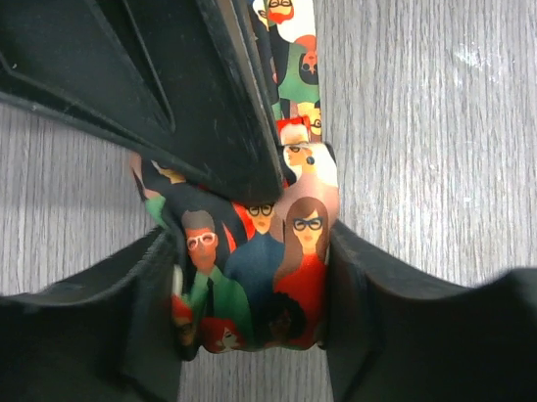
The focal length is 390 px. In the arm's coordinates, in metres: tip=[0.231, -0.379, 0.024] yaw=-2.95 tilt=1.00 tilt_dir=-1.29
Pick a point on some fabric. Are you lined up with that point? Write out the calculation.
Fabric: at (250, 280)
Spot straight below the gripper: (254, 216)
Gap right in the image ≈ 0.005 m
Gap up in the image ≈ -0.018 m
Image right, in the arm's axes = (cos(yaw), sin(yaw)) = (cos(-2.95), sin(-2.95)) = (-0.982, -0.190)
Image up, in the arm's axes = (-sin(yaw), cos(yaw)) = (0.190, -0.982)
Move = gap right × image right + gap up × image up = 0.005 × (-0.982, -0.190) + (-0.018) × (0.190, -0.982) = (-0.008, 0.017) m
Goal = tip + move = (0.231, -0.379) + (-0.008, 0.017) = (0.223, -0.362) m
Distance to move = √((-0.008)² + 0.017²) = 0.019 m
Lined up (within 0.02 m)? 0.019 < 0.02, so yes
